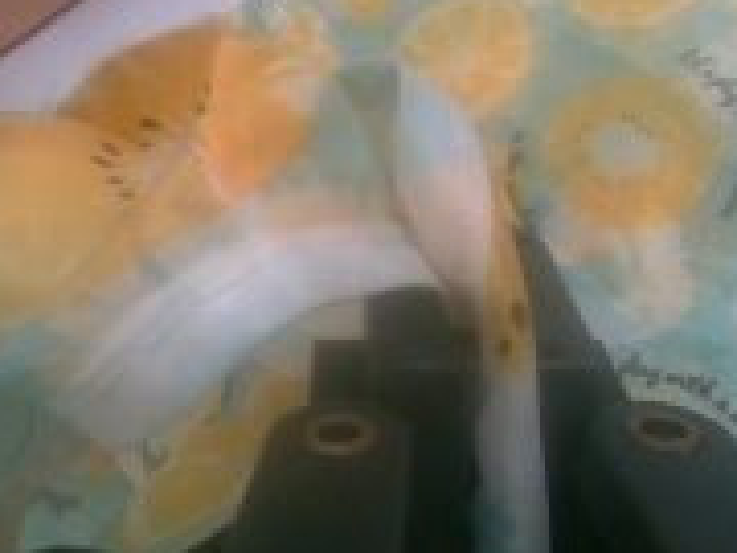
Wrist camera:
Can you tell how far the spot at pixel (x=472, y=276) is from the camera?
9.4 cm

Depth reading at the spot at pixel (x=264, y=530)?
6.2 cm

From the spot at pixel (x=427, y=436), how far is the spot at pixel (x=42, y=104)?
28.0 cm

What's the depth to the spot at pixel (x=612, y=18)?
26.9 cm

